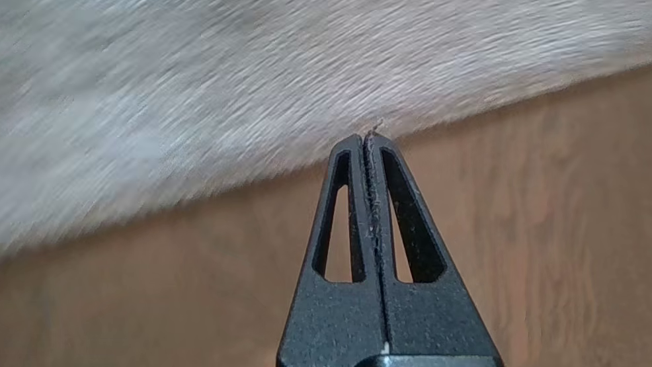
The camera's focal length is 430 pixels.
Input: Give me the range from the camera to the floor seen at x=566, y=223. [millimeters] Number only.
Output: 436
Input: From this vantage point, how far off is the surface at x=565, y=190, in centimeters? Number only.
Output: 43.0
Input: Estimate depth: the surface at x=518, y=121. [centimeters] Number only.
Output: 40.7
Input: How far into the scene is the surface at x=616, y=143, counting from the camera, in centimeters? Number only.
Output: 43.5
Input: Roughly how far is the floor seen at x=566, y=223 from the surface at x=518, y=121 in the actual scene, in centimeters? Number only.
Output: 12.2
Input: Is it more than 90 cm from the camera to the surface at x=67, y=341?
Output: no
